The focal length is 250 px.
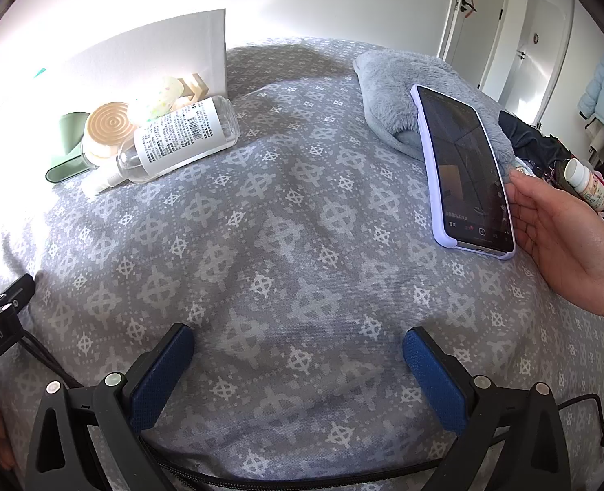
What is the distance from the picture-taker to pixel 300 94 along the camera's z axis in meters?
0.259

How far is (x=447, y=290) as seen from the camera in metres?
0.131

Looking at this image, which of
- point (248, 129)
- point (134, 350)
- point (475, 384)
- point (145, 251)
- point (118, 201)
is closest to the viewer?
point (475, 384)

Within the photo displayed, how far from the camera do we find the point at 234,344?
0.110 m

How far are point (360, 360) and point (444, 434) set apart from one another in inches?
2.55

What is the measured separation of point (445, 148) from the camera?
0.162 meters

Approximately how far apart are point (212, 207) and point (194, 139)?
0.189 feet

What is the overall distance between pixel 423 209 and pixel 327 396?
0.137 metres

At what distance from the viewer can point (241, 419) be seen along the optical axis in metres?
0.091

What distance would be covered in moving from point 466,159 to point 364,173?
0.287 ft

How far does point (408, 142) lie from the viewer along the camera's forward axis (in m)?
0.188

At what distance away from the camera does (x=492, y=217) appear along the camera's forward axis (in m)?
0.145

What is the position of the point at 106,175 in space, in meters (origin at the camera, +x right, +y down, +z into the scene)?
(-0.156, -0.058, 0.152)

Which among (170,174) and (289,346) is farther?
(170,174)

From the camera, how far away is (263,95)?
252mm

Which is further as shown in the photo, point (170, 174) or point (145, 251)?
point (170, 174)

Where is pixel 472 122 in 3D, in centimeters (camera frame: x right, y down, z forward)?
(16.2, -11.9, 17.8)
